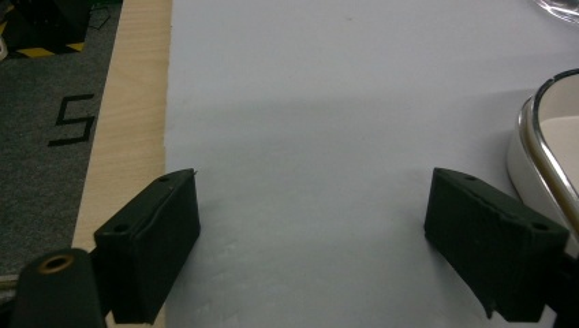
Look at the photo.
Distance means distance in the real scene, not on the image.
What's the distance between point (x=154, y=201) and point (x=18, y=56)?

56.2 inches.

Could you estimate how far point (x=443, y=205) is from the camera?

3.2 inches.

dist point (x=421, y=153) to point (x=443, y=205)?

1.0 inches.

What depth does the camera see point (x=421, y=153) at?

4.0 inches.

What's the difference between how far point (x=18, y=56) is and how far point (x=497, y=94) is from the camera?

36.6 inches.

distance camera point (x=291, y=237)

3.5 inches.

